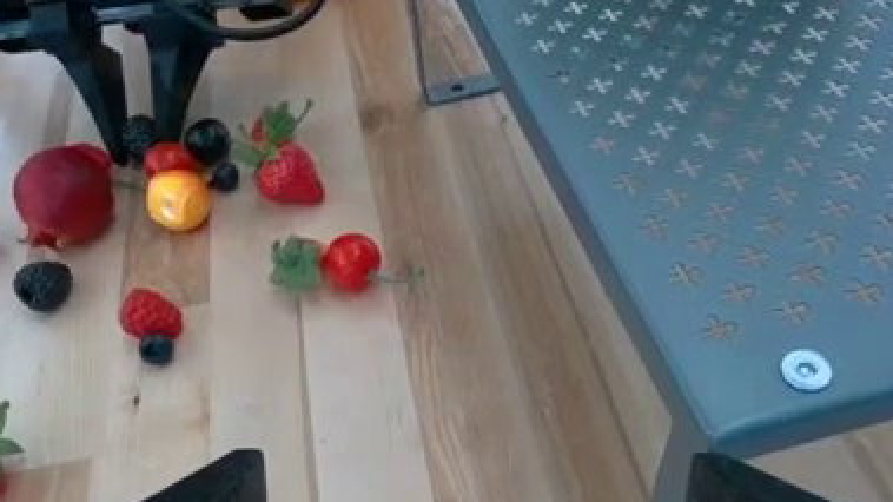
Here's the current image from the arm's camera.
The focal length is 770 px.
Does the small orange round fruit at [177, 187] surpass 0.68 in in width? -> Yes.
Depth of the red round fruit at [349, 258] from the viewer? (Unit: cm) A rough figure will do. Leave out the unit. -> 35
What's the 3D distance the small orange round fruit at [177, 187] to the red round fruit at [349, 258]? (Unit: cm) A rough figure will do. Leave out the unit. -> 10
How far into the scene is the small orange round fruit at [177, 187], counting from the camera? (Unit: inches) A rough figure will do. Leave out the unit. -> 15
